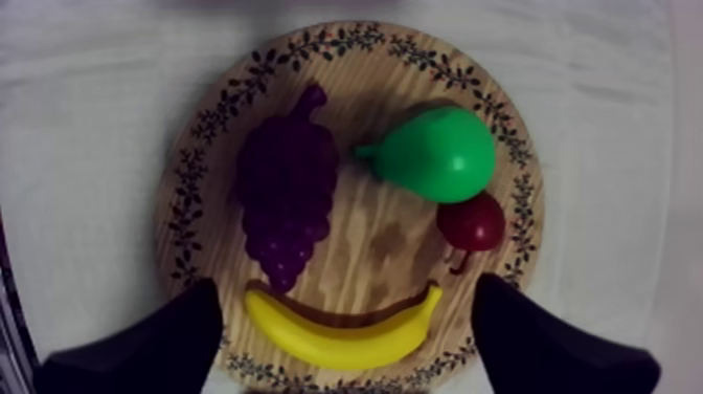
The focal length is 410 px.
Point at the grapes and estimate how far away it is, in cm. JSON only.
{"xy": [284, 200], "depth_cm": 23.3}
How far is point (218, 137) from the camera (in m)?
0.25
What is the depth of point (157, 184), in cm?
25.3
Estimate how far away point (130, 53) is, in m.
0.23
